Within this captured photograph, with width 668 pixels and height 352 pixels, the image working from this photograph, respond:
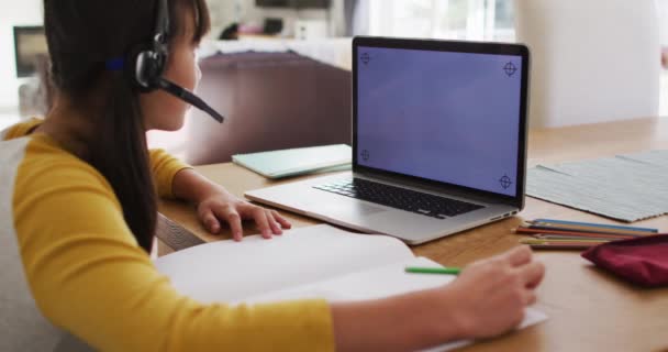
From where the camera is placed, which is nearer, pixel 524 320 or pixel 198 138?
pixel 524 320

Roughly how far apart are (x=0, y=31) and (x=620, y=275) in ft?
17.8

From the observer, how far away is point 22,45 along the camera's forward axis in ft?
16.5

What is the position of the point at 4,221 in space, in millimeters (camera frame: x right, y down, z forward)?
(-328, 45, 738)

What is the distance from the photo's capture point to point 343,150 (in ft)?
4.62

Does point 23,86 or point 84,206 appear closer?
point 84,206

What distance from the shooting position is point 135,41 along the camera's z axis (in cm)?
80

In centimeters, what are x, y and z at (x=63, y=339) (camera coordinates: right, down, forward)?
(-30, 18, 82)

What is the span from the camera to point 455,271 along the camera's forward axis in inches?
29.6

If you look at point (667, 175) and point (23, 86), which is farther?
point (23, 86)

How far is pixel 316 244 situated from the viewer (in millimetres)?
883

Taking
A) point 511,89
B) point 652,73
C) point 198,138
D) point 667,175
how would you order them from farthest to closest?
point 198,138, point 652,73, point 667,175, point 511,89

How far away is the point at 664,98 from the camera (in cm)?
352

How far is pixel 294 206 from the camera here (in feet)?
3.46

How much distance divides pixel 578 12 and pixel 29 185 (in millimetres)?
1469

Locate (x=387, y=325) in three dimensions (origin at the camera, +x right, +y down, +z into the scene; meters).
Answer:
(0.05, 0.13, 0.63)

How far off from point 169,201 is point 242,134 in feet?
4.64

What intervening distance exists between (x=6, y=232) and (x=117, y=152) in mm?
143

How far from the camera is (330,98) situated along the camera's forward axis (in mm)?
2715

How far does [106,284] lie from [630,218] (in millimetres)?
693

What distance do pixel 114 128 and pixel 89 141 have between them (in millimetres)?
34

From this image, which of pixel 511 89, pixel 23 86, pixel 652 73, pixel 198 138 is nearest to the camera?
pixel 511 89

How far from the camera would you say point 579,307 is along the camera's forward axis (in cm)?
72
